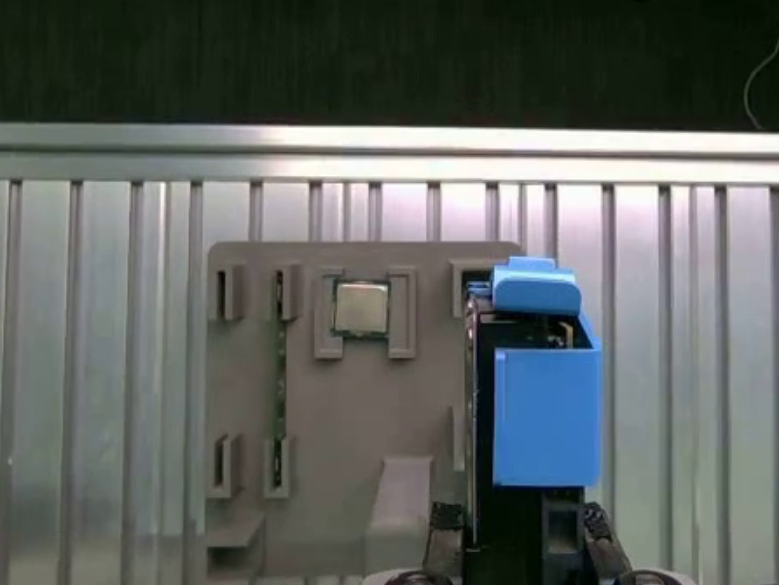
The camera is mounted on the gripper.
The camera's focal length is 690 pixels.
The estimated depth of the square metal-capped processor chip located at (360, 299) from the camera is 44.0 cm.
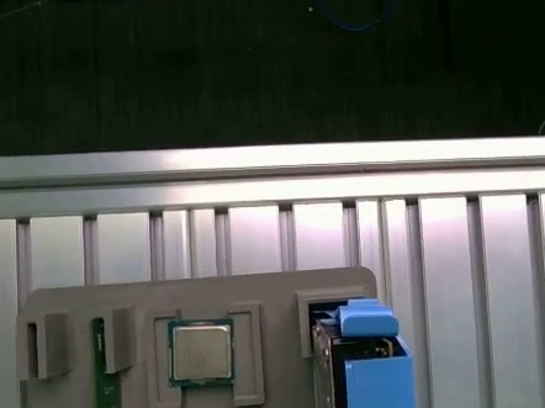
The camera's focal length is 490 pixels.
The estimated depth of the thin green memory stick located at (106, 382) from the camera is 26.7 cm.
